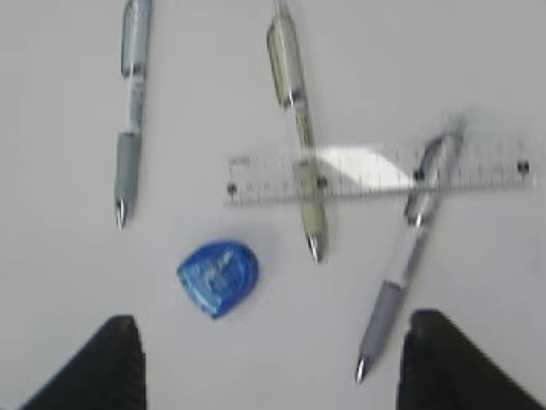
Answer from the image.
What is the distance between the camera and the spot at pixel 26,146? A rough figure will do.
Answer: approx. 0.46 meters
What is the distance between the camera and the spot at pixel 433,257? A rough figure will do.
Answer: approx. 0.39 meters
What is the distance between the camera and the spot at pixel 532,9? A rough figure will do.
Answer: approx. 0.38 meters
